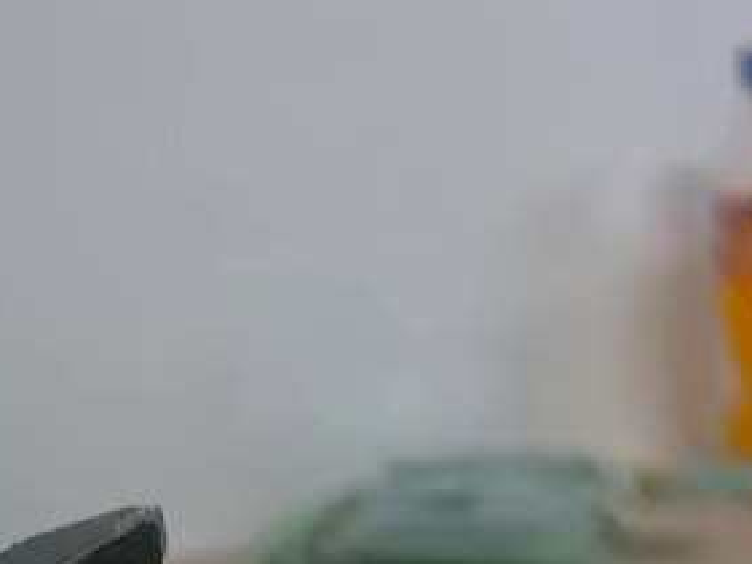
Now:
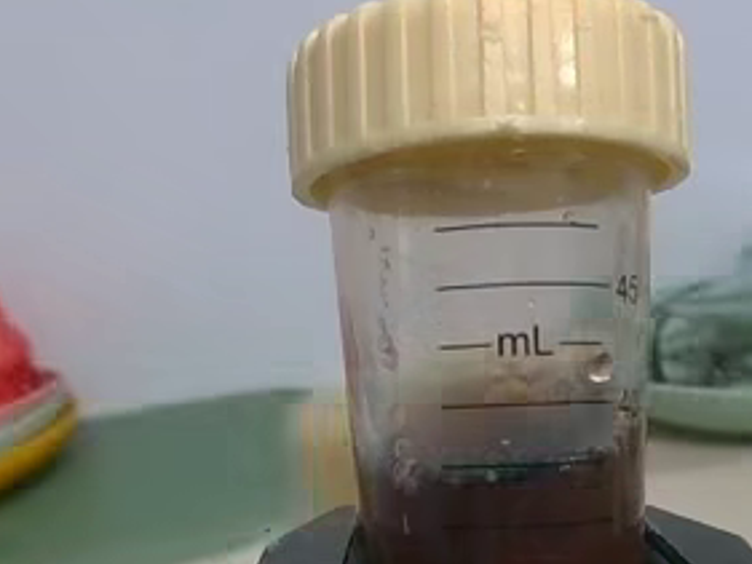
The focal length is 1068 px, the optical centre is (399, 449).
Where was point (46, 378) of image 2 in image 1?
out of view
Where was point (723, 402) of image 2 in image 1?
out of view
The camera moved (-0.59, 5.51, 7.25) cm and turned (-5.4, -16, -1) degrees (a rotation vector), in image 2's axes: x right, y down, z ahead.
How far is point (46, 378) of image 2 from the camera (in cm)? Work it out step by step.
Same point in image 1: out of view, so can't triangulate
Depth by eye ≈ 56.1 cm
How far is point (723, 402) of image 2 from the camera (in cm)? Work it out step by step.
Same point in image 1: out of view, so can't triangulate
Depth by eye ≈ 41.9 cm
